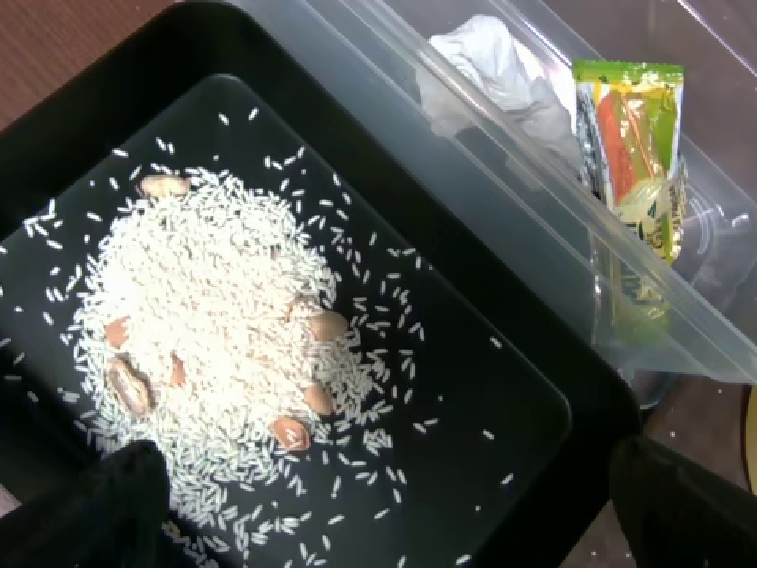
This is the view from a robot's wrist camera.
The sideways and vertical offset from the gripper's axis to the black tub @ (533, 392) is 7cm to the right and 8cm down.
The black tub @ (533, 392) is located 17cm from the end effector's fingertips.
